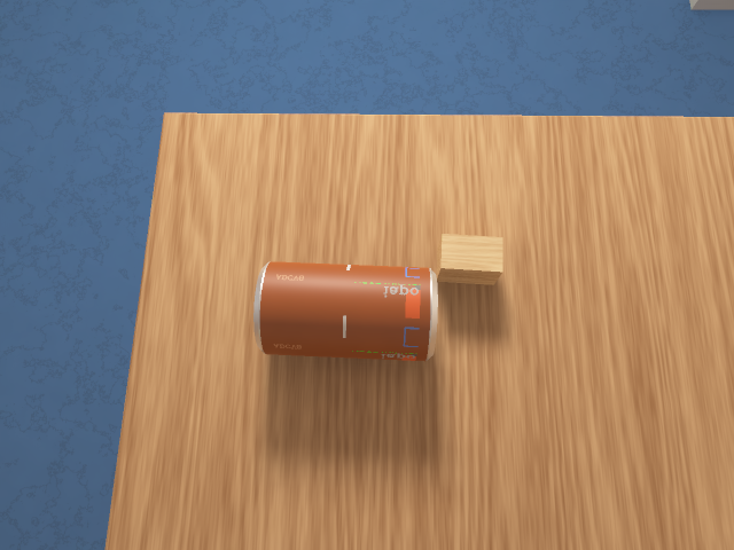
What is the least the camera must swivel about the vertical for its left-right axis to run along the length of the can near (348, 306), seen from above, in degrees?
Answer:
3°.
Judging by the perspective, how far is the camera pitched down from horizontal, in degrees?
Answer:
73°.
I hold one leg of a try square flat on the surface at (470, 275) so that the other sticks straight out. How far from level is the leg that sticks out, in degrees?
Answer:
1°.
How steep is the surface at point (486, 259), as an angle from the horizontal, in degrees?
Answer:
0°.
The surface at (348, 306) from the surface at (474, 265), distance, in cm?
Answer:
10.3 centimeters.
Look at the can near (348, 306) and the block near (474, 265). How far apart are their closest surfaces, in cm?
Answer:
0.7 centimeters.
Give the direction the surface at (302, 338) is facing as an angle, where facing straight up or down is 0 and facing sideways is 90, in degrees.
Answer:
50°.
